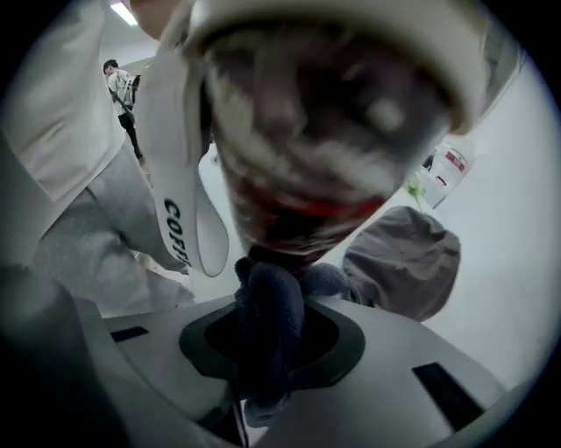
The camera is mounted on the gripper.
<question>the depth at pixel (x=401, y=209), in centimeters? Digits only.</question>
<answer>16.1</answer>
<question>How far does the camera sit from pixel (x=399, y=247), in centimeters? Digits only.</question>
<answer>13.8</answer>
